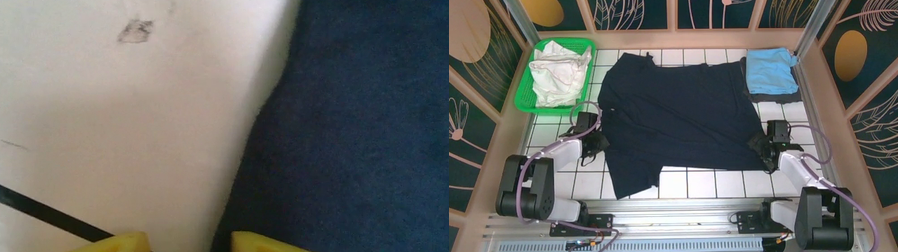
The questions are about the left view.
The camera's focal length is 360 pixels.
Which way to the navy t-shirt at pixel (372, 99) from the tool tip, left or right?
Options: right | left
right
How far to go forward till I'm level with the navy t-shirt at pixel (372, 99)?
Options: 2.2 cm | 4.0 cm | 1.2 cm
2.2 cm
